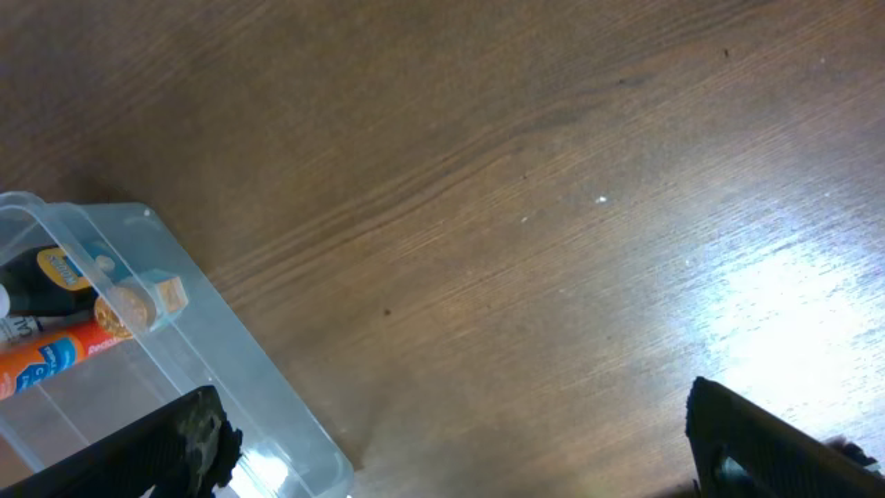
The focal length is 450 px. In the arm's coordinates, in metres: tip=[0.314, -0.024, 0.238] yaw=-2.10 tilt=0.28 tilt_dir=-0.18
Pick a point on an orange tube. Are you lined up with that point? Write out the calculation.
Orange tube: at (44, 357)
Spot straight below the gripper: (472, 238)
Gap right in the image ~ -0.275 m
Gap up in the image ~ -0.071 m
Image right, in the arm's axes = (cos(yaw), sin(yaw)) = (cos(-2.10), sin(-2.10)) = (-0.505, -0.863)
Image up, in the arm's axes = (-sin(yaw), cos(yaw)) = (0.863, -0.505)
Move = gap right * image right + gap up * image up = -0.275 * (-0.505, -0.863) + (-0.071) * (0.863, -0.505) = (0.078, 0.273) m
New position = tip + move = (0.314, -0.024) + (0.078, 0.273) = (0.392, 0.249) m
Length of the move = sqrt(0.078**2 + 0.273**2) = 0.284 m
Lined up (within 0.02 m)? 0.284 >= 0.02, so no
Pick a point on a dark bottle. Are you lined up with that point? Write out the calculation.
Dark bottle: at (47, 289)
Spot straight below the gripper: (472, 238)
Gap right in the image ~ -0.289 m
Gap up in the image ~ -0.031 m
Image right, in the arm's axes = (cos(yaw), sin(yaw)) = (cos(-2.10), sin(-2.10)) = (-0.505, -0.863)
Image up, in the arm's axes = (-sin(yaw), cos(yaw)) = (0.863, -0.505)
Move = gap right * image right + gap up * image up = -0.289 * (-0.505, -0.863) + (-0.031) * (0.863, -0.505) = (0.119, 0.265) m
New position = tip + move = (0.314, -0.024) + (0.119, 0.265) = (0.433, 0.241) m
Length of the move = sqrt(0.119**2 + 0.265**2) = 0.290 m
Lined up (within 0.02 m)? 0.290 >= 0.02, so no
